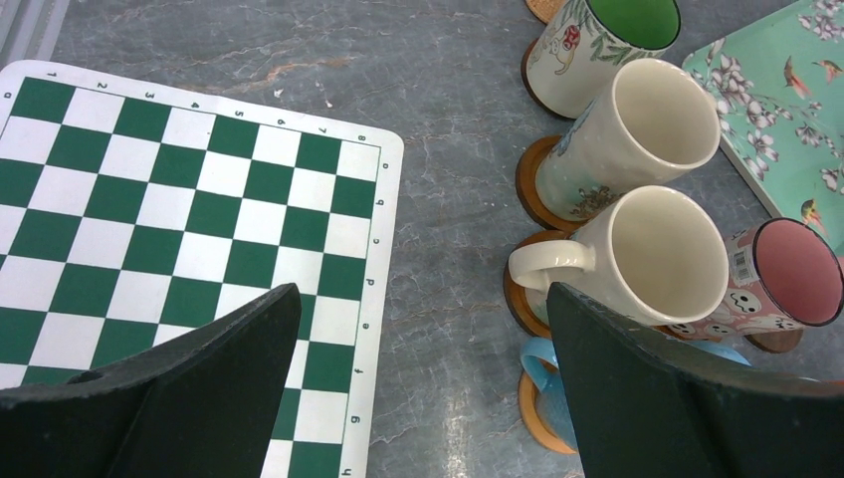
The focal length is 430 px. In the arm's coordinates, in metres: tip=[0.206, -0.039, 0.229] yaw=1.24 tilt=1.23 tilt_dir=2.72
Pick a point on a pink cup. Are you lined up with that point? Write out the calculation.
Pink cup: at (783, 296)
Going straight down, the gripper lands at: (363, 350)
Gap right in the image ~ 0.313 m
Gap up in the image ~ 0.034 m
Image right, in the arm's axes = (cos(yaw), sin(yaw)) = (cos(1.24), sin(1.24)) = (0.325, 0.946)
Image up, in the arm's axes = (-sin(yaw), cos(yaw)) = (-0.946, 0.325)
Move = gap right * image right + gap up * image up = 0.313 * (0.325, 0.946) + 0.034 * (-0.946, 0.325) = (0.070, 0.307) m
Goal = tip + move = (0.206, -0.039) + (0.070, 0.307) = (0.276, 0.268) m
Distance to move = sqrt(0.070**2 + 0.307**2) = 0.315 m
Lined up (within 0.02 m)? 0.315 >= 0.02, so no
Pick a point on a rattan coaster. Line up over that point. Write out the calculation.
Rattan coaster: at (543, 435)
Going straight down, the gripper lands at: (363, 350)
Gap right in the image ~ 0.154 m
Gap up in the image ~ -0.069 m
Image right, in the arm's axes = (cos(yaw), sin(yaw)) = (cos(1.24), sin(1.24)) = (0.325, 0.946)
Image up, in the arm's axes = (-sin(yaw), cos(yaw)) = (-0.946, 0.325)
Move = gap right * image right + gap up * image up = 0.154 * (0.325, 0.946) + (-0.069) * (-0.946, 0.325) = (0.115, 0.123) m
Goal = tip + move = (0.206, -0.039) + (0.115, 0.123) = (0.321, 0.084) m
Distance to move = sqrt(0.115**2 + 0.123**2) = 0.168 m
Already lined up (within 0.02 m)? 0.168 >= 0.02, so no
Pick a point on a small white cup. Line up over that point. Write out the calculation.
Small white cup: at (643, 259)
Going straight down, the gripper lands at: (363, 350)
Gap right in the image ~ 0.205 m
Gap up in the image ~ 0.063 m
Image right, in the arm's axes = (cos(yaw), sin(yaw)) = (cos(1.24), sin(1.24)) = (0.325, 0.946)
Image up, in the arm's axes = (-sin(yaw), cos(yaw)) = (-0.946, 0.325)
Move = gap right * image right + gap up * image up = 0.205 * (0.325, 0.946) + 0.063 * (-0.946, 0.325) = (0.007, 0.214) m
Goal = tip + move = (0.206, -0.039) + (0.007, 0.214) = (0.213, 0.175) m
Distance to move = sqrt(0.007**2 + 0.214**2) = 0.214 m
Already lined up (within 0.02 m)? 0.214 >= 0.02, so no
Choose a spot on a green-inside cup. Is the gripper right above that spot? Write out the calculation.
Green-inside cup: at (643, 20)
Going straight down, the gripper lands at: (363, 350)
Gap right in the image ~ 0.243 m
Gap up in the image ~ 0.300 m
Image right, in the arm's axes = (cos(yaw), sin(yaw)) = (cos(1.24), sin(1.24)) = (0.325, 0.946)
Image up, in the arm's axes = (-sin(yaw), cos(yaw)) = (-0.946, 0.325)
Move = gap right * image right + gap up * image up = 0.243 * (0.325, 0.946) + 0.300 * (-0.946, 0.325) = (-0.205, 0.327) m
Goal = tip + move = (0.206, -0.039) + (-0.205, 0.327) = (0.001, 0.288) m
Distance to move = sqrt((-0.205)**2 + 0.327**2) = 0.386 m
Lined up (within 0.02 m)? 0.386 >= 0.02, so no
